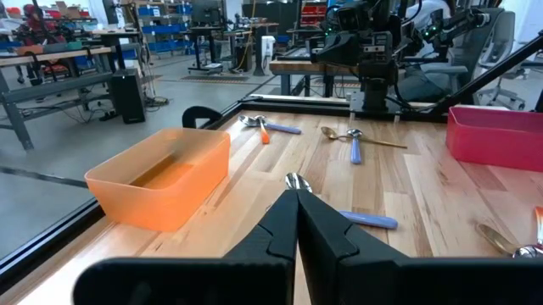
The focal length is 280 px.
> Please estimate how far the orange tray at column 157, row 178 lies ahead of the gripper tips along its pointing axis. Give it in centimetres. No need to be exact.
about 31 cm
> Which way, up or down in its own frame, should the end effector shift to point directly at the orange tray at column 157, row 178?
down
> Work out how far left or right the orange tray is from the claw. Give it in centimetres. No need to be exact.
left by 20 cm
